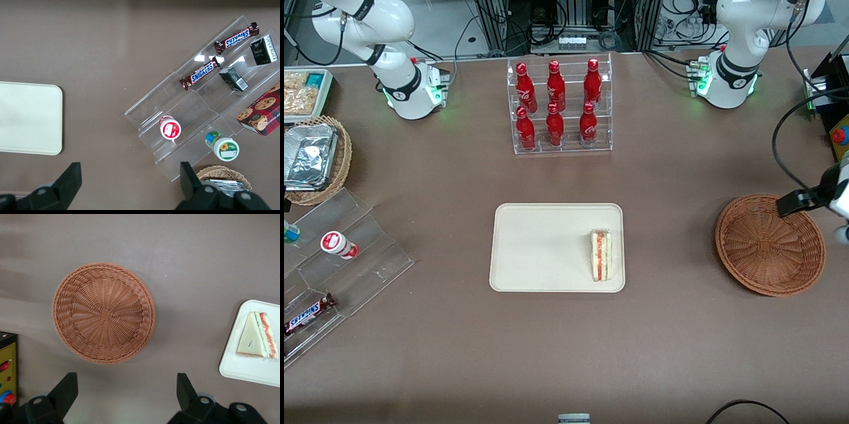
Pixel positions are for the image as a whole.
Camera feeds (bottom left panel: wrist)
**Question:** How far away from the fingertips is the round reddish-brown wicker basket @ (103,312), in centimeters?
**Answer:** Roughly 37.4 cm.

